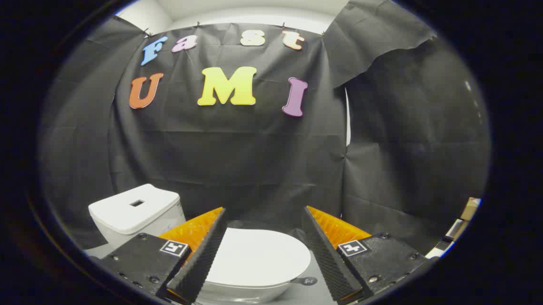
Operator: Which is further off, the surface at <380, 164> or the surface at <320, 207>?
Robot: The surface at <320, 207>.
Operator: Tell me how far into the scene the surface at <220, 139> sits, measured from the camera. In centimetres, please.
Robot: 97.5 cm.
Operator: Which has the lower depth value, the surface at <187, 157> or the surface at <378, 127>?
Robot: The surface at <378, 127>.
